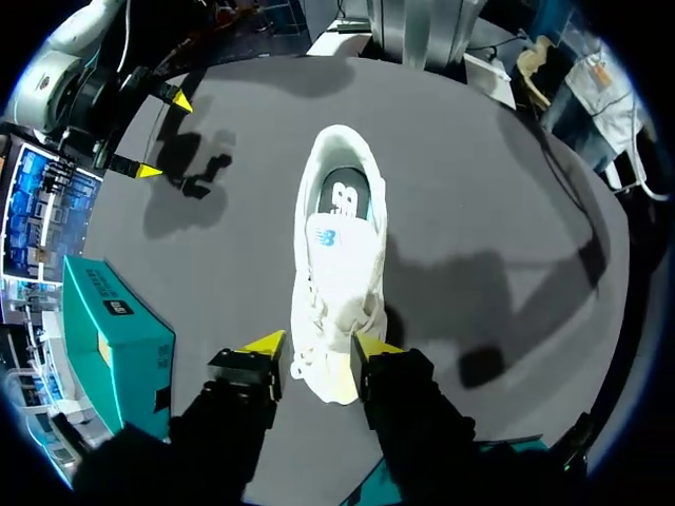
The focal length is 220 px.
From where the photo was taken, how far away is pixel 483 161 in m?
0.261

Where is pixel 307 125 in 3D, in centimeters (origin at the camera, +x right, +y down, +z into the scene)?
(-3.6, -20.0, 31.2)

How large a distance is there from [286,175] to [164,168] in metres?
0.311

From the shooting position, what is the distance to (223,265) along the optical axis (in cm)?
30.4

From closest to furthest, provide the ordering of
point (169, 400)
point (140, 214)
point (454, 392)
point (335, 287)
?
point (335, 287) → point (454, 392) → point (169, 400) → point (140, 214)

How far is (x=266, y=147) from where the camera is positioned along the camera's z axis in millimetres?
319

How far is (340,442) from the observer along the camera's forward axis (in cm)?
24.1

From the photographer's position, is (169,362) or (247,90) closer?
(169,362)

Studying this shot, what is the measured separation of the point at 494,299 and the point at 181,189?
541 mm

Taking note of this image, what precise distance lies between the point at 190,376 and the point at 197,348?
2.68 inches

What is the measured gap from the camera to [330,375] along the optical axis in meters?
0.198

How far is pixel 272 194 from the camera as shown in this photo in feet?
1.002

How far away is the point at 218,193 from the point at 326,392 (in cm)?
32.4

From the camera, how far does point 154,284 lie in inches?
12.80

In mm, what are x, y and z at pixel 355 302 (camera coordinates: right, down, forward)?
(22, 42, 186)

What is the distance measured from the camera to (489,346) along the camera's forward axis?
22.9 cm

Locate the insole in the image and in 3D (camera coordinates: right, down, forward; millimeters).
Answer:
[346, 197], at (18, -60, 242)

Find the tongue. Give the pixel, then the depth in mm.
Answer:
(340, 241), 193 mm

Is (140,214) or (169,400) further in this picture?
(140,214)
